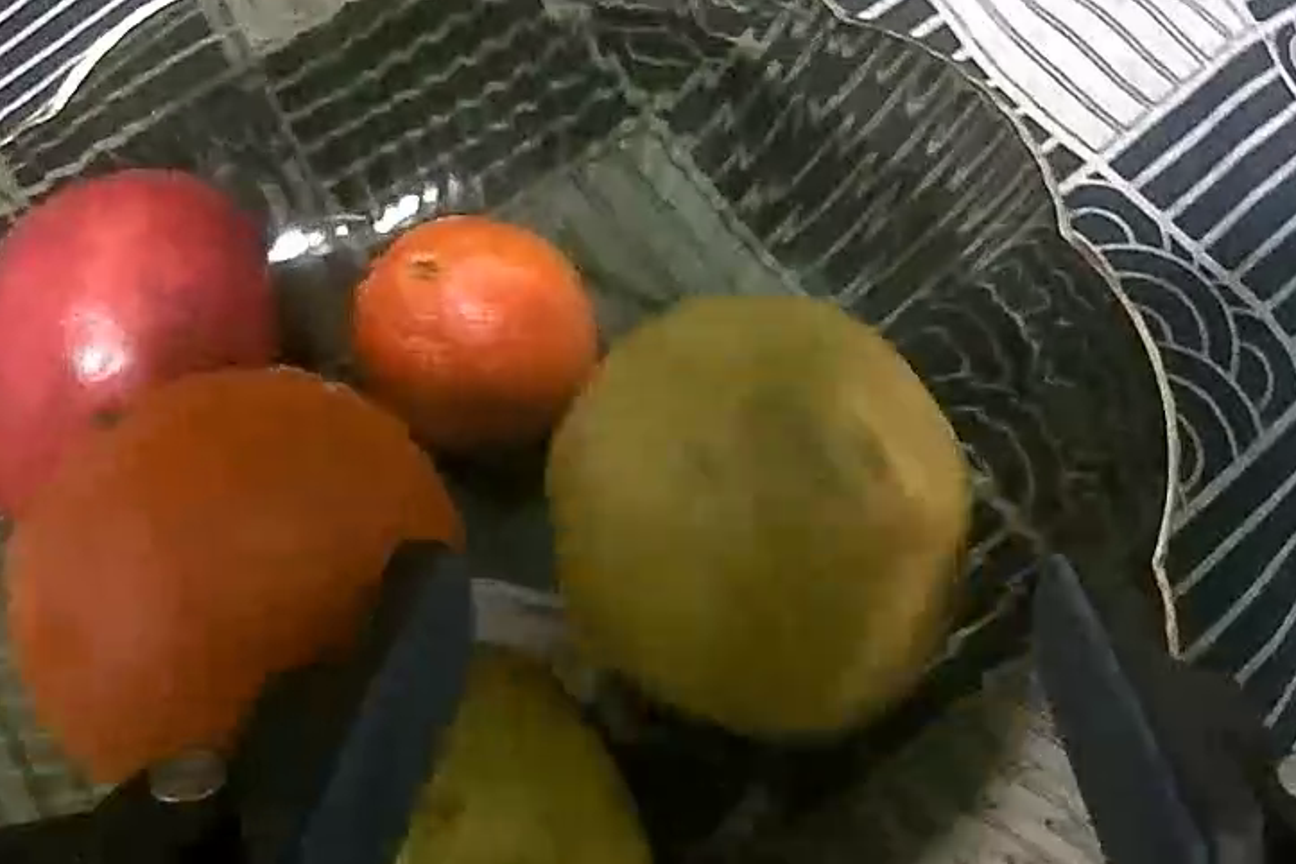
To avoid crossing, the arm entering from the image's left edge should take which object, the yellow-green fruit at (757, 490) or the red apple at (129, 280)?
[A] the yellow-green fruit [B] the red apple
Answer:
[B] the red apple
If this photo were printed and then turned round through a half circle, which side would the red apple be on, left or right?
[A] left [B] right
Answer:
[B] right
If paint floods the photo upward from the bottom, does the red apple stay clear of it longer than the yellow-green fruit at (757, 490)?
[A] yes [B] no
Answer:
[A] yes
